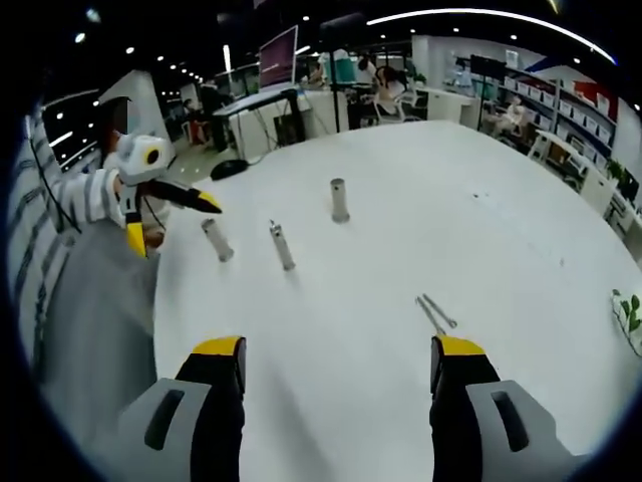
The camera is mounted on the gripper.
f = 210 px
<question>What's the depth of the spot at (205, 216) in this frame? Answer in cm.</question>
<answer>The range from the camera to the spot at (205, 216) is 37.4 cm.</answer>
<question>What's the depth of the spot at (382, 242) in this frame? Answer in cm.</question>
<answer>The range from the camera to the spot at (382, 242) is 27.8 cm.</answer>
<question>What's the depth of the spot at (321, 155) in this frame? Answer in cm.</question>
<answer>The range from the camera to the spot at (321, 155) is 51.0 cm.</answer>
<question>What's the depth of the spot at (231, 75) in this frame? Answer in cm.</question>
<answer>The range from the camera to the spot at (231, 75) is 331.7 cm.</answer>
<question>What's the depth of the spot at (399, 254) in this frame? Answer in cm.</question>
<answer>The range from the camera to the spot at (399, 254) is 26.0 cm.</answer>
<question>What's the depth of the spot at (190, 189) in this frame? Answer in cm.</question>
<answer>The range from the camera to the spot at (190, 189) is 27.5 cm.</answer>
